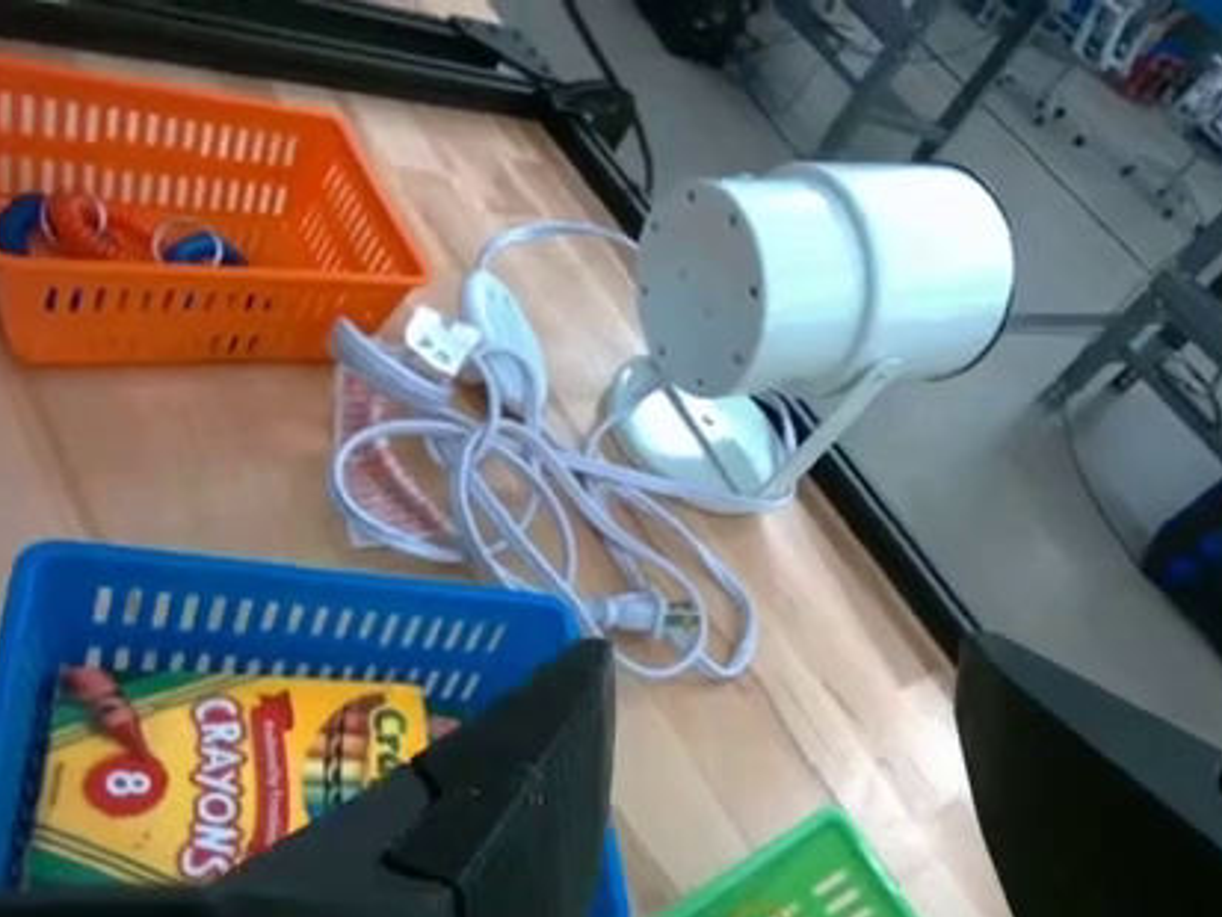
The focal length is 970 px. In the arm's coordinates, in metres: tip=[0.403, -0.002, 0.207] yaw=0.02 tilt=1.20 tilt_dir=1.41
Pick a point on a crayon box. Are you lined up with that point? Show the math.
Crayon box: at (176, 776)
Spot straight below the gripper: below the image
Error right in the image: about -0.079 m
Error up in the image: about 0.066 m
Image right, in the arm's axes = (cos(yaw), sin(yaw)) = (cos(0.02), sin(0.02)) = (1.000, 0.020)
Image up, in the arm's axes = (-sin(yaw), cos(yaw)) = (-0.020, 1.000)
Move = error right * image right + error up * image up = -0.079 * (1.000, 0.020) + 0.066 * (-0.020, 1.000) = (-0.080, 0.064) m
New position = tip + move = (0.403, -0.002) + (-0.080, 0.064) = (0.323, 0.062) m
Distance to move = sqrt((-0.080)^2 + 0.064^2) = 0.102 m
Lined up (within 0.02 m)? 0.102 >= 0.02, so no
